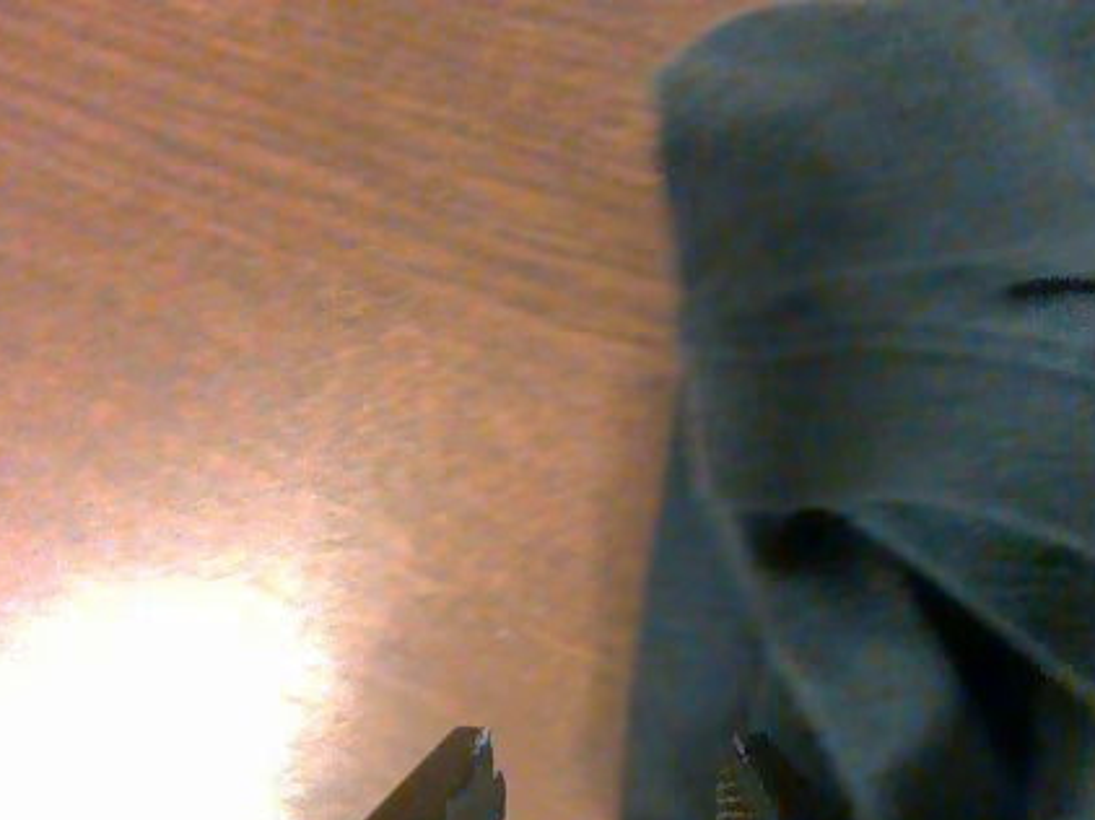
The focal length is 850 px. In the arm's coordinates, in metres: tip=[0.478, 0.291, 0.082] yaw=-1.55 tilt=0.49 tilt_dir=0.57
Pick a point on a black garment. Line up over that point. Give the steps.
Black garment: pixel (1046, 554)
Spot straight below the gripper: (714, 627)
Error right in the picture ≈ 0.049 m
Error up in the picture ≈ 0.024 m
Picture right, in the arm's axes = (cos(yaw), sin(yaw)) = (cos(-1.55), sin(-1.55)) = (0.021, -1.000)
Picture up, in the arm's axes = (-sin(yaw), cos(yaw)) = (1.000, 0.021)
Move = error right * picture right + error up * picture up = 0.049 * (0.021, -1.000) + 0.024 * (1.000, 0.021) = (0.025, -0.048) m
New position = tip + move = (0.478, 0.291) + (0.025, -0.048) = (0.503, 0.243) m
Length of the move = sqrt(0.025^2 + (-0.048)^2) = 0.054 m
Lined up before the move (within 0.02 m)? 0.054 >= 0.02, so no
